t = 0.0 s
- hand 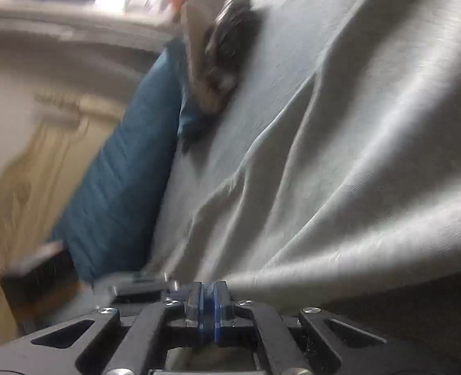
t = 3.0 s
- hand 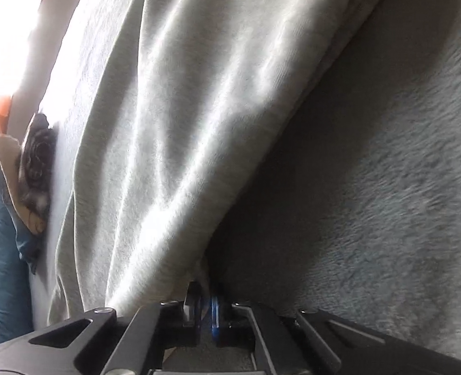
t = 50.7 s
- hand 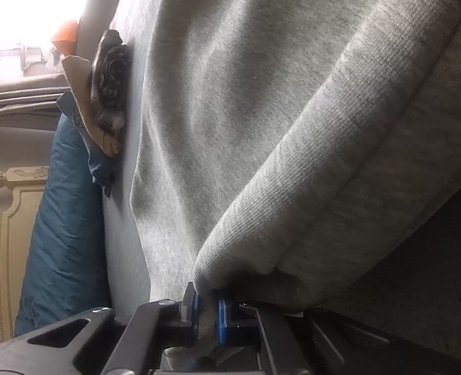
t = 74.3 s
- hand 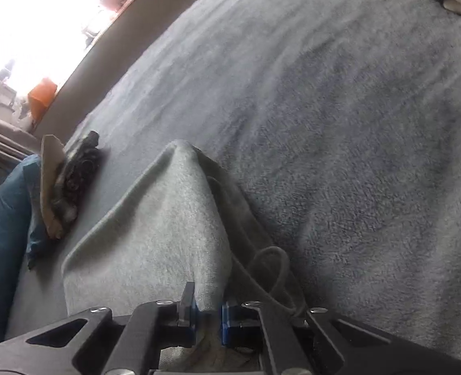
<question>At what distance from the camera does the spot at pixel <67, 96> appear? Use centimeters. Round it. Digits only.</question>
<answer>153</answer>
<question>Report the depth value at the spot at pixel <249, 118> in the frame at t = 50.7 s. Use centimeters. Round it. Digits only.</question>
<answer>15</answer>
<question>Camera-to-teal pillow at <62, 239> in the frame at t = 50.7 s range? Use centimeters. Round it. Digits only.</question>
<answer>81</answer>
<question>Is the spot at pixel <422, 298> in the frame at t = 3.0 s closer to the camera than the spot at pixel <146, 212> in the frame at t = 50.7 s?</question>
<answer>Yes.</answer>
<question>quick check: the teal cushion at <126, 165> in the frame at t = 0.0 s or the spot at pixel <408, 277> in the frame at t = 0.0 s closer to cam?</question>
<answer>spot at pixel <408, 277> in the frame at t = 0.0 s</answer>
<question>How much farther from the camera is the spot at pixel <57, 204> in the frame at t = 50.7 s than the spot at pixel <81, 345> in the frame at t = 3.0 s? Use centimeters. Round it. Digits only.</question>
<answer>81</answer>
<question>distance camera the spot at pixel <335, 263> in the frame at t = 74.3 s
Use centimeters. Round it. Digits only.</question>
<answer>19</answer>
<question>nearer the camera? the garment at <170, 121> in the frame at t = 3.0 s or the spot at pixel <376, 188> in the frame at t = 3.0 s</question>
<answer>spot at pixel <376, 188> in the frame at t = 3.0 s</answer>
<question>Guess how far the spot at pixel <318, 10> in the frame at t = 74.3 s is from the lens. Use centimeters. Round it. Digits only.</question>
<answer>35</answer>
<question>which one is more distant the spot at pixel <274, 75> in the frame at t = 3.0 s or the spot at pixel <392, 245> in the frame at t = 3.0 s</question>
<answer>spot at pixel <274, 75> in the frame at t = 3.0 s</answer>
